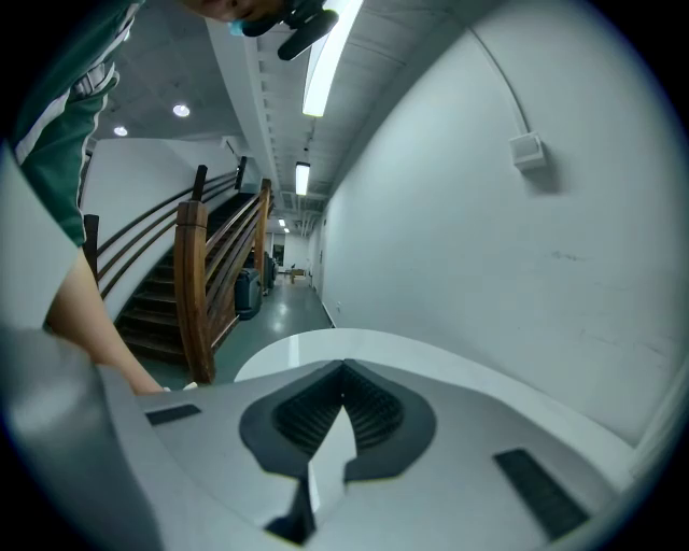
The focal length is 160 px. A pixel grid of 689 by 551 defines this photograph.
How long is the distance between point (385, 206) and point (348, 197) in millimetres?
1026

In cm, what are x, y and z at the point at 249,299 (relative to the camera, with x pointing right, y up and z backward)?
(-139.2, -29.9, -210.6)

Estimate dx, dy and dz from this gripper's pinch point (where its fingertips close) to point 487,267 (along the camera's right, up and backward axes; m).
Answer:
(0.424, 0.087, -0.289)

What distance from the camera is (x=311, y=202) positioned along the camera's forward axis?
3.610 meters

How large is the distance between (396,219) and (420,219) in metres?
0.207

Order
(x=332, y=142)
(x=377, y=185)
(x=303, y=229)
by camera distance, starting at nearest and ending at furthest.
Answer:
1. (x=377, y=185)
2. (x=332, y=142)
3. (x=303, y=229)

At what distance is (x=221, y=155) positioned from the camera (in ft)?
8.665

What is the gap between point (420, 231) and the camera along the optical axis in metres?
0.692

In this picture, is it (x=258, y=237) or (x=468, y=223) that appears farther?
(x=258, y=237)

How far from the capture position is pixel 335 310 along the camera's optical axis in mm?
2185

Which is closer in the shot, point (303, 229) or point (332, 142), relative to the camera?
point (332, 142)

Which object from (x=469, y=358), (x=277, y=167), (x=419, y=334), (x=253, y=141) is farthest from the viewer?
(x=277, y=167)

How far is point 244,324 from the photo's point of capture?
2.003m

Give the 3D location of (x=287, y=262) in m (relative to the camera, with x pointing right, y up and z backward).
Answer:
(-1.623, 0.461, -4.310)

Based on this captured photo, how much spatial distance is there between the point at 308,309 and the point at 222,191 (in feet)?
11.584

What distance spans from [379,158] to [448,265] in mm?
1056

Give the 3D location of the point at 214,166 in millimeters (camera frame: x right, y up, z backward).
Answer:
(-2905, 2478, -2553)

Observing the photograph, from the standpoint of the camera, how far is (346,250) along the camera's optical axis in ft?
6.048

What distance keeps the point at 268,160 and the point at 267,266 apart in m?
2.206

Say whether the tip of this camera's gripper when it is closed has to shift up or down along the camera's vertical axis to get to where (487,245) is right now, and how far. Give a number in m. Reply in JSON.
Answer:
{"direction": "up", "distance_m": 0.152}

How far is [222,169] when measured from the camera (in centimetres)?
288.2

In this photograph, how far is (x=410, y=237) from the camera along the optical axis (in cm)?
76.1

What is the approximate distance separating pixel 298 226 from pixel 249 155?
2.385m

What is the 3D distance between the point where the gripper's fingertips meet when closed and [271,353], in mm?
358

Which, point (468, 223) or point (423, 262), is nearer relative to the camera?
point (468, 223)

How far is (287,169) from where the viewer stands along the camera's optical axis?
254.5 cm

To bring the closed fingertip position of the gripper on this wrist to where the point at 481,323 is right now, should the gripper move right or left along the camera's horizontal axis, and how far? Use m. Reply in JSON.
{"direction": "right", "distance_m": 0.413}
